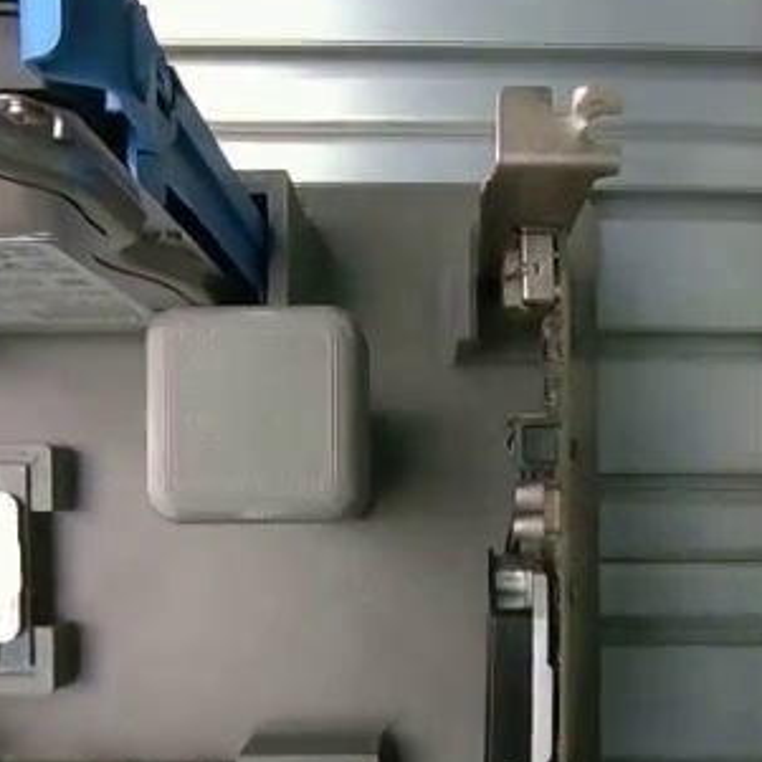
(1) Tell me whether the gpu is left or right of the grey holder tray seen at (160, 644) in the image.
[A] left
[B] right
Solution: [B] right
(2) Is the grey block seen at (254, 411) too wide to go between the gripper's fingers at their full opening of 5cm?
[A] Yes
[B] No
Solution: [B] No
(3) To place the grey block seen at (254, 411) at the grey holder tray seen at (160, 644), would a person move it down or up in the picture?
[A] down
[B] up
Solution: [A] down
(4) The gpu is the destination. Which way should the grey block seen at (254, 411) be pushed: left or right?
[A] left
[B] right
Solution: [B] right
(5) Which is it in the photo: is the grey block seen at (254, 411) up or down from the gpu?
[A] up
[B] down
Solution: [A] up
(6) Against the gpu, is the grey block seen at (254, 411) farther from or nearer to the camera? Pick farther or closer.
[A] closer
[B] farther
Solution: [A] closer
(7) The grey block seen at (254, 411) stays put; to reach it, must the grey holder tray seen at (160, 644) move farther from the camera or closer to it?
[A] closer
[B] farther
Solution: [A] closer
